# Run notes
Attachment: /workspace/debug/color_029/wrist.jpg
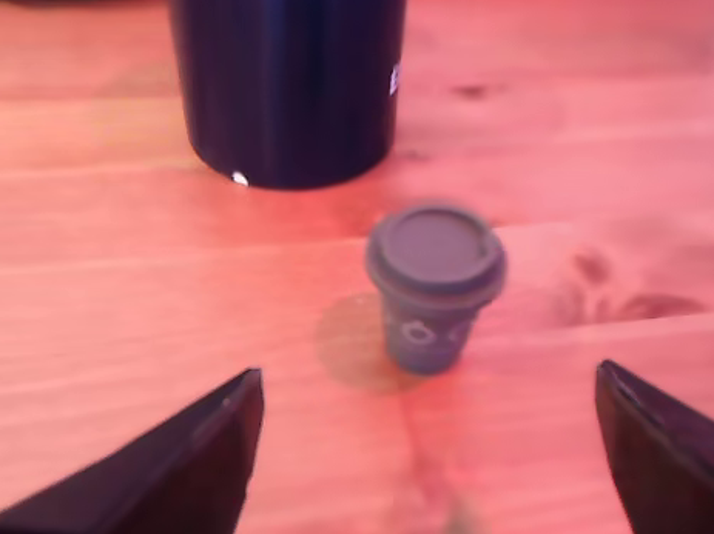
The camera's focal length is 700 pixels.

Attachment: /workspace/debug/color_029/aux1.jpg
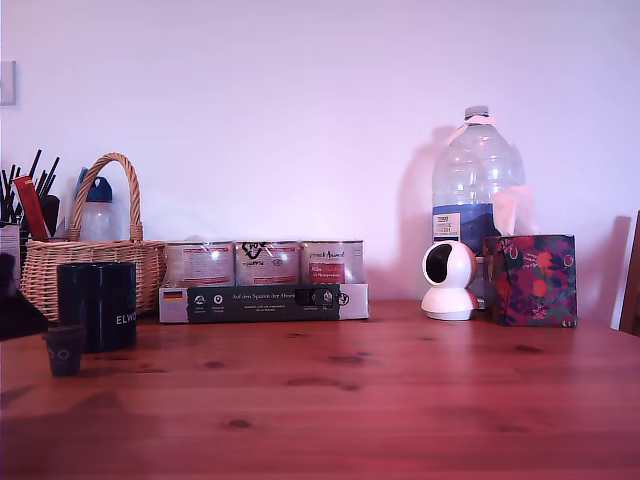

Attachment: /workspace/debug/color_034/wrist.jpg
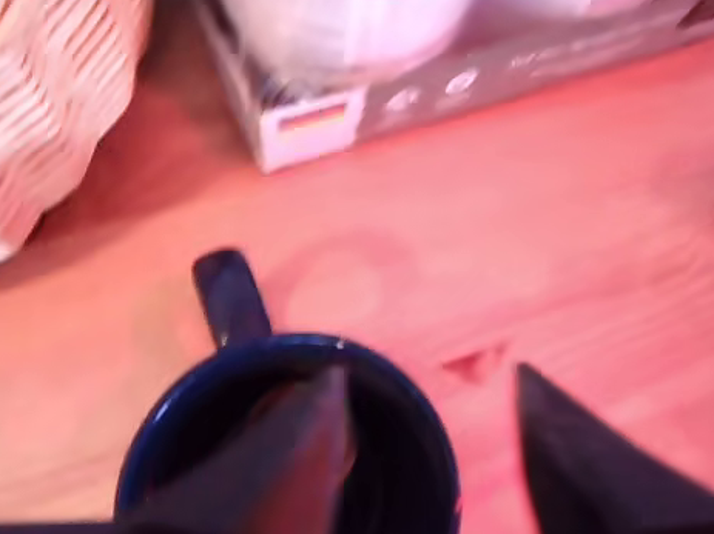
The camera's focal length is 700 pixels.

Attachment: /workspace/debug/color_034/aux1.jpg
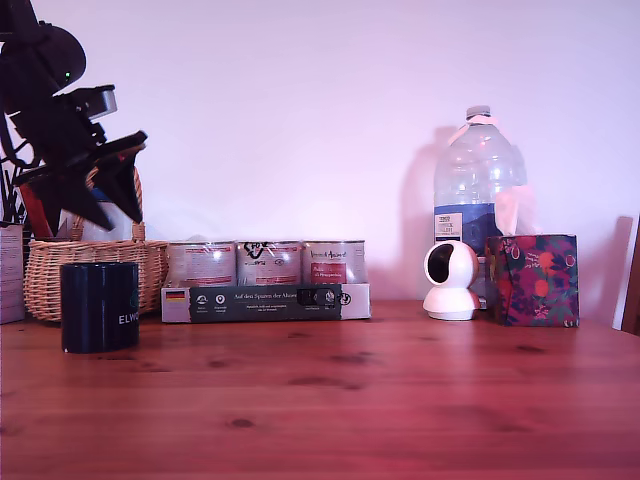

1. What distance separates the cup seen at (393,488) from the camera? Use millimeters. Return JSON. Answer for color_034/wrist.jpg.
{"estimate_mm": 211}
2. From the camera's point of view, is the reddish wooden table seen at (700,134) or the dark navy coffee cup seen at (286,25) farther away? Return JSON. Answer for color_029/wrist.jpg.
{"estimate": "reddish wooden table"}
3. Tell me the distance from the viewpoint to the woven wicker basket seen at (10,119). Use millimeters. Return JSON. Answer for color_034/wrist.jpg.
{"estimate_mm": 200}
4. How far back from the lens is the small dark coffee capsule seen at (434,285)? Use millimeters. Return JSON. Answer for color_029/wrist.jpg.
{"estimate_mm": 165}
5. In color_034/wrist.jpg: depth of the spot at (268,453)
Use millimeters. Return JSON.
{"estimate_mm": 99}
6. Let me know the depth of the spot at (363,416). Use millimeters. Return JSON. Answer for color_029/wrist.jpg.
{"estimate_mm": 187}
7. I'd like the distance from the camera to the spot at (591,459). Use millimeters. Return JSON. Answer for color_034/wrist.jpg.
{"estimate_mm": 93}
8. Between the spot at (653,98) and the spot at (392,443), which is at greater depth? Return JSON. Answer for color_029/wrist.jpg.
{"estimate": "spot at (653,98)"}
